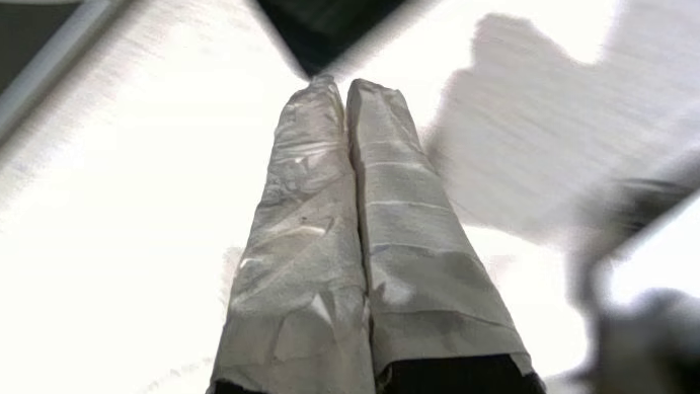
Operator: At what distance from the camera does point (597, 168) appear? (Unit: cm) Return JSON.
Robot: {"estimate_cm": 24.9}
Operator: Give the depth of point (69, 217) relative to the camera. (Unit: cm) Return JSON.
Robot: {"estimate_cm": 32.2}
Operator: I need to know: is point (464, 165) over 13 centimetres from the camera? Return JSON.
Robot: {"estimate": true}
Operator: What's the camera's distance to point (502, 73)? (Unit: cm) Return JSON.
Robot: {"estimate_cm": 26.0}
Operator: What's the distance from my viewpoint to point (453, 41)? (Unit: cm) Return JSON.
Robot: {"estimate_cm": 26.7}
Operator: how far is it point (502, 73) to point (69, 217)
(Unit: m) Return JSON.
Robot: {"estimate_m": 0.217}
